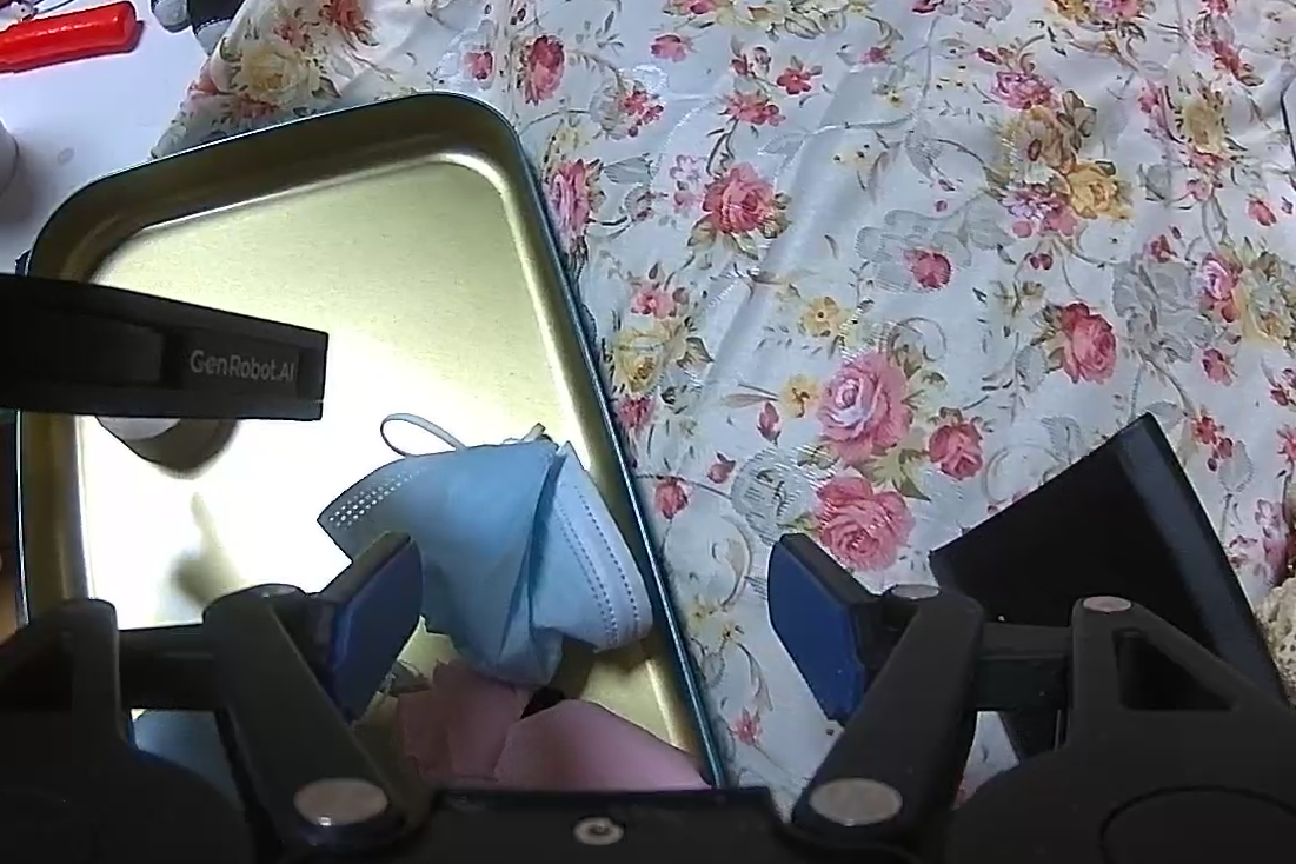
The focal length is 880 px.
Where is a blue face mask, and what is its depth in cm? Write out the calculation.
Location: (511, 530)
Opposite edges: (407, 455), (618, 645)
Apparent span = √((618 − 407)² + (645 − 455)²) = 284 px
Actual span ≈ 8.0 cm
Distance from the camera = focal length × actual span ÷ apparent span = 880 × 8.0 ÷ 284 = 24.8 cm
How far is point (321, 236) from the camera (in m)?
0.324
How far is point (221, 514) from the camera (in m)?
0.273
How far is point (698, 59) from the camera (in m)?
0.284
